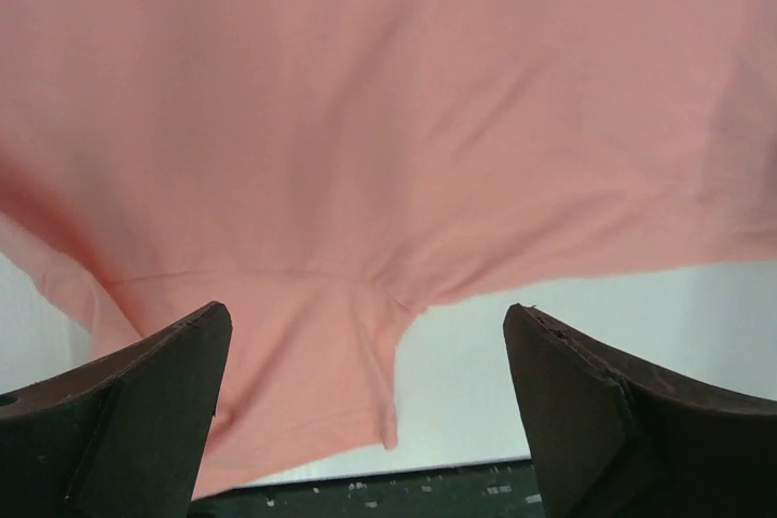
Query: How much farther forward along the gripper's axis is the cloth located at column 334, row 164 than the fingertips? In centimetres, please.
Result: about 11.4 cm
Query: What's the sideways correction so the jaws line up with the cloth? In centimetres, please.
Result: left 2.2 cm
